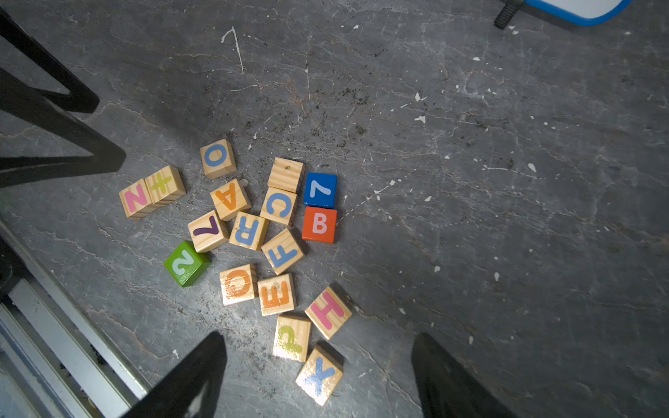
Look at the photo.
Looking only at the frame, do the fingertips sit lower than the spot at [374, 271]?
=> yes
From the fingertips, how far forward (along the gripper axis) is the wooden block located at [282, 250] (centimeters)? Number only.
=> 11
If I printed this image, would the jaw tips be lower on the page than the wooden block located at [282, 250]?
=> yes
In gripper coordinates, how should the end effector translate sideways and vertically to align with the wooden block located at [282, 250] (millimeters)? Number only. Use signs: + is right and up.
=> (-38, -40)
